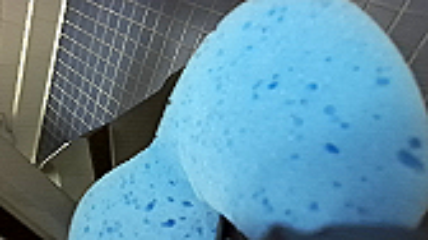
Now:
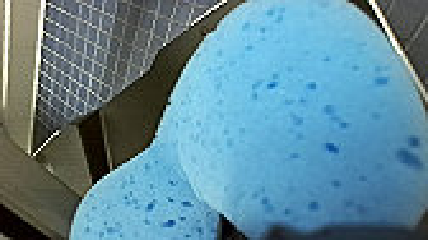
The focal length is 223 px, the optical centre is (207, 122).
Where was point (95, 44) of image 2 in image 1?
[107, 61]
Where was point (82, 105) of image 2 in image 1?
[90, 117]
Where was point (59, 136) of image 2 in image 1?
[70, 146]
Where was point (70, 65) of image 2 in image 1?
[81, 78]
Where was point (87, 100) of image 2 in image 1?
[95, 113]
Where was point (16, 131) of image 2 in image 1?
[23, 139]
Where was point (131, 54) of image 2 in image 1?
[140, 72]
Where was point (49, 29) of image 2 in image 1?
[65, 44]
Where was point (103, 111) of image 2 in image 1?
[112, 125]
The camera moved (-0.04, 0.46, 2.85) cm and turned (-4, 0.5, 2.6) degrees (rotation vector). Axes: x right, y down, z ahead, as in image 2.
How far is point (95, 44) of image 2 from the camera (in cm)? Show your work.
In image 1: (107, 61)
Lens distortion: small
Corrected for the turn = (107, 61) rotated by (4, -0.5, -2.6) degrees = (99, 48)
Shift in x = 99 - 95 = 4 px, too small to triangulate
Depth by eye ≈ 71.7 cm
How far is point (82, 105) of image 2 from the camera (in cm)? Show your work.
In image 1: (90, 117)
Lens distortion: small
Corrected for the turn = (90, 117) rotated by (4, -0.5, -2.6) degrees = (87, 107)
Shift in x = 87 - 82 = 5 px, too small to triangulate
Depth by eye ≈ 80.6 cm
